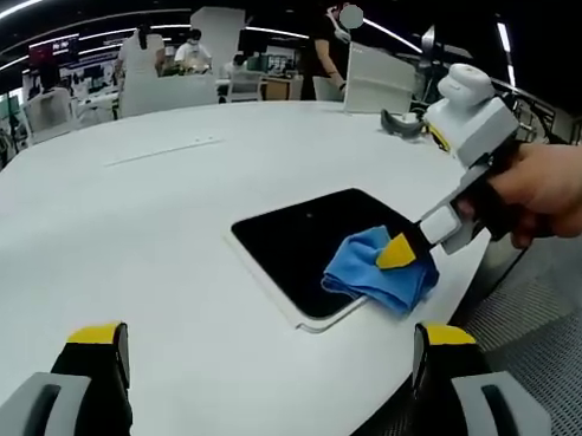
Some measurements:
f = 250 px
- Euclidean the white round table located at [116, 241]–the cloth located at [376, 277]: 32cm
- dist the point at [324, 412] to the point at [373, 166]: 51cm
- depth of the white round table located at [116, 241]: 27cm
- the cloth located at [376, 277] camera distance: 23cm
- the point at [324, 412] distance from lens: 14cm
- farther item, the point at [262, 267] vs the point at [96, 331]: the point at [262, 267]
